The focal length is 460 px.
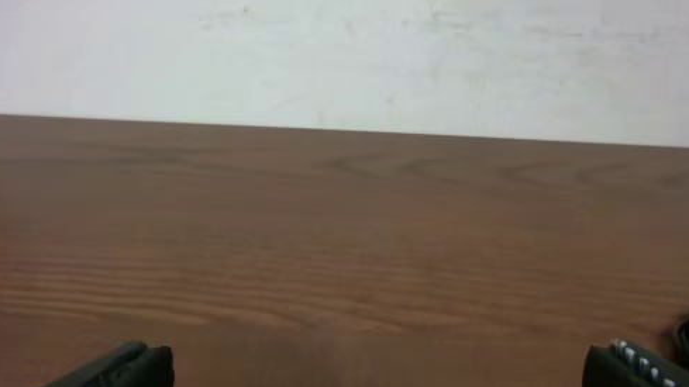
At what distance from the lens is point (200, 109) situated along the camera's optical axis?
622 mm

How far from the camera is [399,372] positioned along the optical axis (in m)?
0.29

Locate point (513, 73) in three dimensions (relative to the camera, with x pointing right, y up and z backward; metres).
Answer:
(0.214, 0.152, -0.567)

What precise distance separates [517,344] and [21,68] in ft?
2.17

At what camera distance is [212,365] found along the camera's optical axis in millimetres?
294

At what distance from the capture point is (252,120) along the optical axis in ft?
2.05

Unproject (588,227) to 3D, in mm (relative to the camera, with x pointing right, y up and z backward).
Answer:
(238, -33, -426)

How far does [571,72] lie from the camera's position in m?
0.56

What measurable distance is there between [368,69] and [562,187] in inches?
10.78

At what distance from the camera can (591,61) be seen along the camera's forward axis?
0.55 metres

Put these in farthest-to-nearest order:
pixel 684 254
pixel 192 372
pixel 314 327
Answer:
pixel 684 254 → pixel 314 327 → pixel 192 372

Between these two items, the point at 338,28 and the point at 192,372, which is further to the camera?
the point at 338,28

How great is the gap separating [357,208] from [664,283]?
278 mm

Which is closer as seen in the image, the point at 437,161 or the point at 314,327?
the point at 314,327

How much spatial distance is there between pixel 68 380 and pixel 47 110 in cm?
67.5

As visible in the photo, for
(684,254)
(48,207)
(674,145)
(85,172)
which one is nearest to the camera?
(684,254)

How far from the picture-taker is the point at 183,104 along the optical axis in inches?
24.43

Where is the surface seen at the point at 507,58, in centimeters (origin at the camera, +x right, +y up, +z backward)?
(20.4, 16.8, -55.9)

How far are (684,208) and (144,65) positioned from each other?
2.145ft

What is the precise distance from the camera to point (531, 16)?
53.3cm

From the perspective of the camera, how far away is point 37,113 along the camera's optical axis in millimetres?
641

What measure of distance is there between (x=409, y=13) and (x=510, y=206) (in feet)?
0.85
